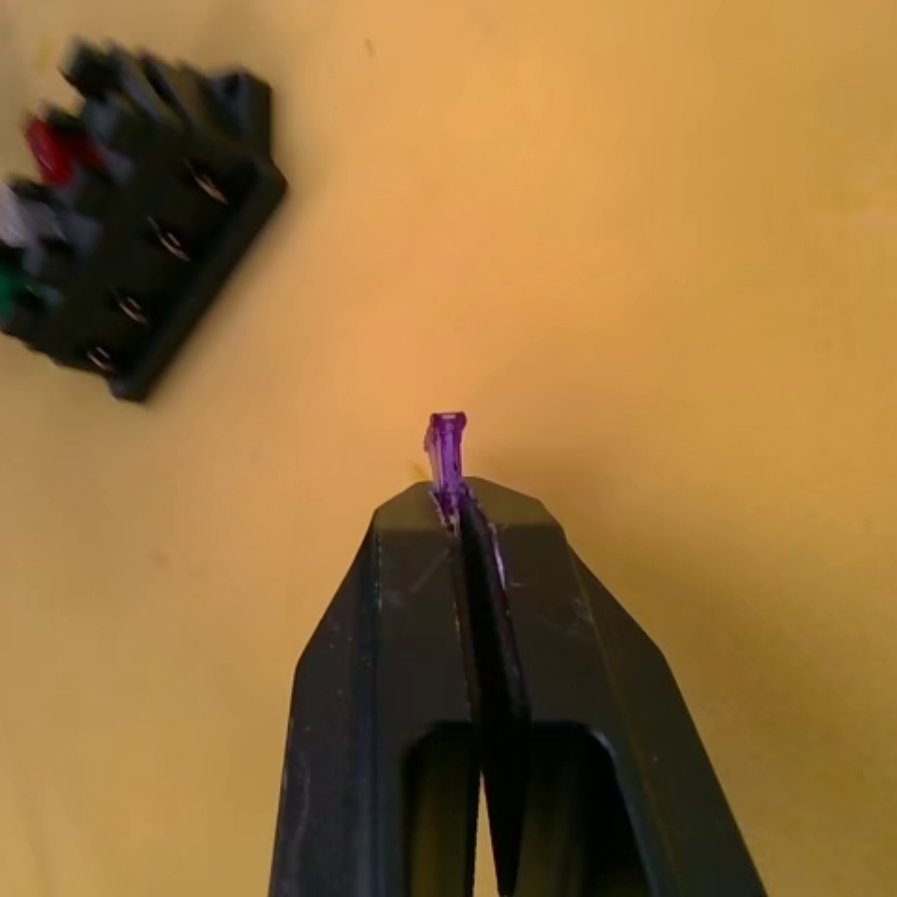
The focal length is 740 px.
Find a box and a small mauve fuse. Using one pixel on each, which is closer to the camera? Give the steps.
Box: at (133, 225), depth: about 14.5 cm
Small mauve fuse: at (447, 449), depth: about 10.0 cm
Comparison: 10.0 < 14.5
Answer: small mauve fuse
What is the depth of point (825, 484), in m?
0.081
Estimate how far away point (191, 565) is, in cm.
15.2
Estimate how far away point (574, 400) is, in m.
0.101
